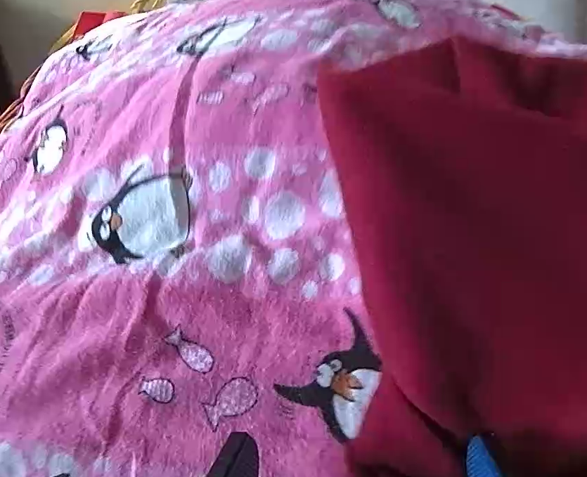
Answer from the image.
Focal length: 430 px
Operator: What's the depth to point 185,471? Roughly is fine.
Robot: 0.12 meters
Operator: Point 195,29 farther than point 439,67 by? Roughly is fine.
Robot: 0.11 meters
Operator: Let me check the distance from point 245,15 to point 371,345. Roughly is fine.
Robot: 0.23 meters
